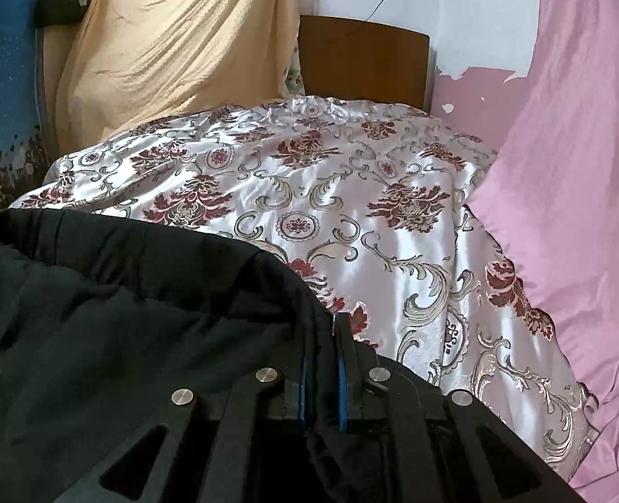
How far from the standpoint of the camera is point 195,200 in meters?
0.44

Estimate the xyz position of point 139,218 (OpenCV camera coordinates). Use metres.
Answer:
(-0.288, -0.056, 0.399)

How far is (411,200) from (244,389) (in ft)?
1.56

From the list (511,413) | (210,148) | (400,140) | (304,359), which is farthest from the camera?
(400,140)

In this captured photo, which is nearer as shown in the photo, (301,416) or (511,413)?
(301,416)

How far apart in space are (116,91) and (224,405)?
124.9 cm

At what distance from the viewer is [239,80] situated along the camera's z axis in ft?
3.36

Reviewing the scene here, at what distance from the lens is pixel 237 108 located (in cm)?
103.6

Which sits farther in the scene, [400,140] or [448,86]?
[448,86]

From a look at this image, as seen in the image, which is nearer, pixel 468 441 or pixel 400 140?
pixel 468 441

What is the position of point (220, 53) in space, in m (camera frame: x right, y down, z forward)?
(-0.369, -0.804, 0.862)

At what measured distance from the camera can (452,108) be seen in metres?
1.09

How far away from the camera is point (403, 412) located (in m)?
0.06

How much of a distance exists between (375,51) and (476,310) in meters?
1.44

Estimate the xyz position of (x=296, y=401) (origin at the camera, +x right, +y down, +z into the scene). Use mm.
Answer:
(-4, 41, 67)

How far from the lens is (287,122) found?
3.028ft

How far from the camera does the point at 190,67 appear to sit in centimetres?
85.5

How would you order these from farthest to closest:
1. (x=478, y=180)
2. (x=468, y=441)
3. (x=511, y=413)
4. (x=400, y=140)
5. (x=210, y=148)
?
(x=400, y=140) → (x=210, y=148) → (x=478, y=180) → (x=511, y=413) → (x=468, y=441)

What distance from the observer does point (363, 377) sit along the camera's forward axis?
7.5 cm

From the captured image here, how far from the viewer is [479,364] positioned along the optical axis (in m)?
0.21

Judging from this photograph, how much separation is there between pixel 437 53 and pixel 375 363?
1.73 meters

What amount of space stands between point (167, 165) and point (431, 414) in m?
0.60

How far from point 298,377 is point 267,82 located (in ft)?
4.65
